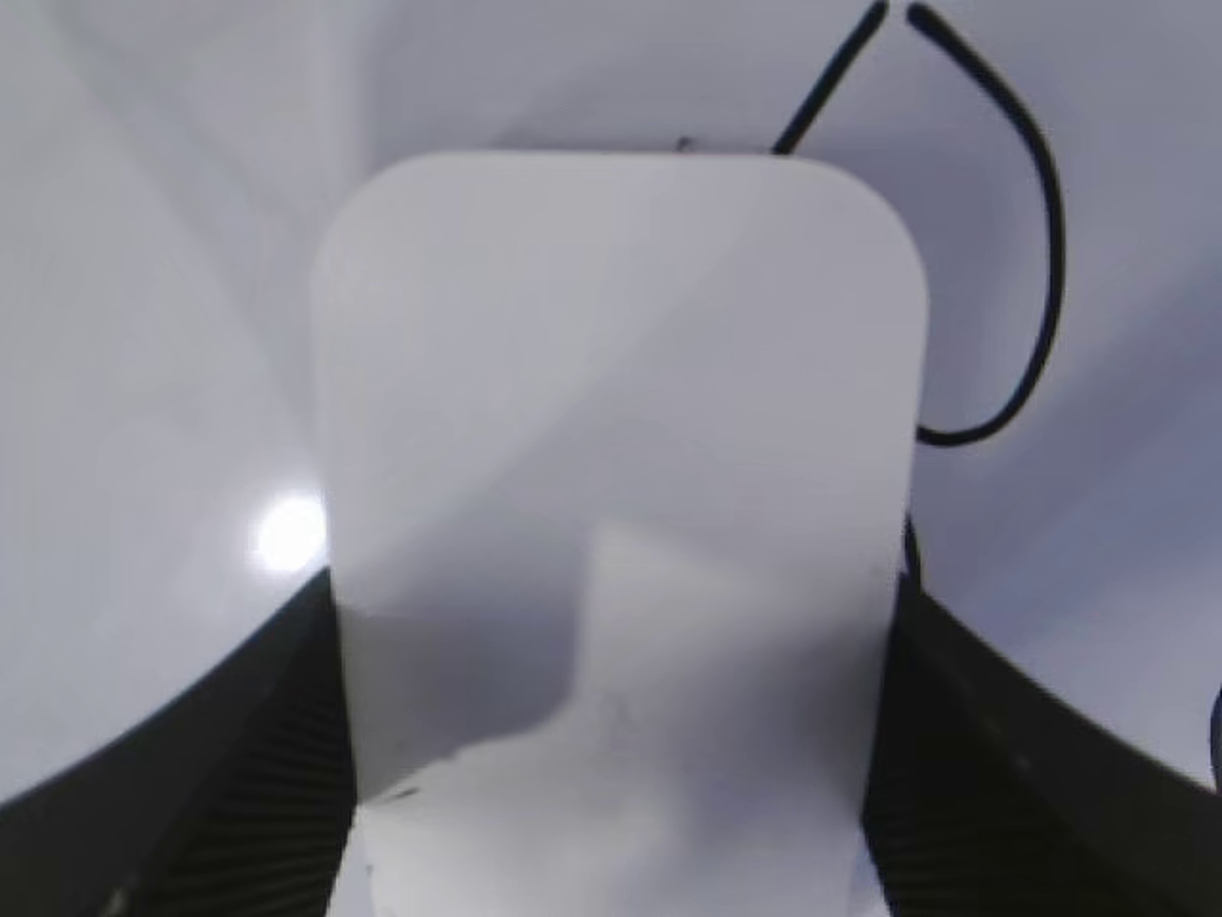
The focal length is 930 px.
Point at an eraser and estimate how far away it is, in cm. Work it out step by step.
Pixel: (613, 442)
Edge pixels: (329, 533), (902, 533)
Size in the image = 902 - 329 = 573 px
Actual size: about 6.2 cm
Distance = focal length * actual size / size in the image = 930 * 6.2 / 573 = 10.1 cm
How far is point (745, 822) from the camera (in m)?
0.110
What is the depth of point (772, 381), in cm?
9.8
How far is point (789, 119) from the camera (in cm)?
11.6
